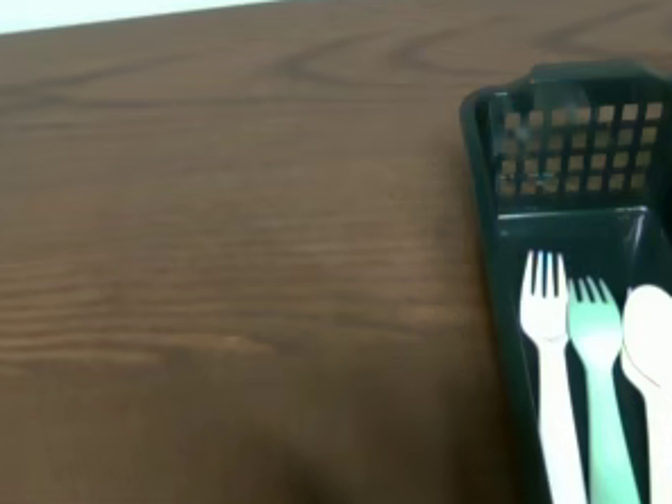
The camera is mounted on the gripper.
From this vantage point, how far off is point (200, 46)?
58.0 cm.

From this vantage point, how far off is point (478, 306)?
39.3 cm.

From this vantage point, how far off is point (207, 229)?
44.8 cm.

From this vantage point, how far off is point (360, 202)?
45.1 cm.

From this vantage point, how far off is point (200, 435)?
35.7 cm.

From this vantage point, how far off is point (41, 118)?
53.6 cm.

